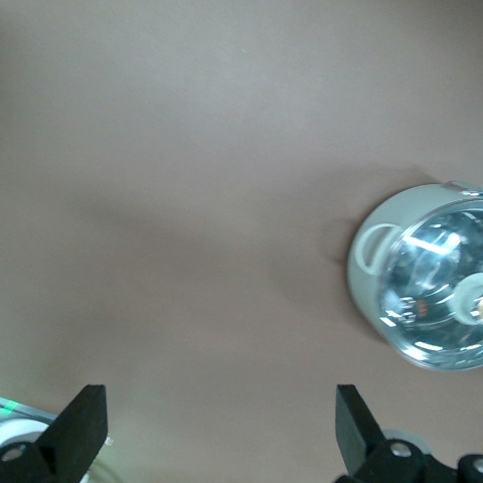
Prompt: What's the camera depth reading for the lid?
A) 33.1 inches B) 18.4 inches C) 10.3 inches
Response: B)

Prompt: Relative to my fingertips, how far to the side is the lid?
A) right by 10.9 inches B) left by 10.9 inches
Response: A)

